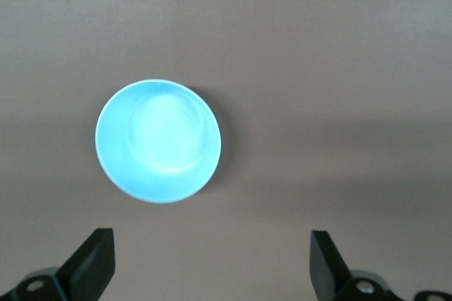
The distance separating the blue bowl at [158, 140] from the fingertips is 21.0 centimetres.
